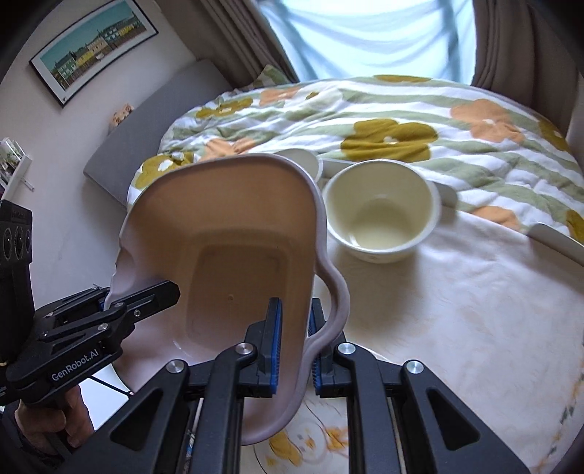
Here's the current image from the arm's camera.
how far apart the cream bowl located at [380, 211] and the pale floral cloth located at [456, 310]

5.3 inches

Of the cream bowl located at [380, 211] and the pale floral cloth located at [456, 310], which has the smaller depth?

the pale floral cloth

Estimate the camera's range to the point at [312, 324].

3.6 inches

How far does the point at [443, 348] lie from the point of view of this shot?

5.9 inches

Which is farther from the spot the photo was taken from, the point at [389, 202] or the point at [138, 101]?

the point at [138, 101]

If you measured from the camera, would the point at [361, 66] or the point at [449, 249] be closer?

the point at [449, 249]

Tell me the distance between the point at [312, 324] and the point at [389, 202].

7.5 inches

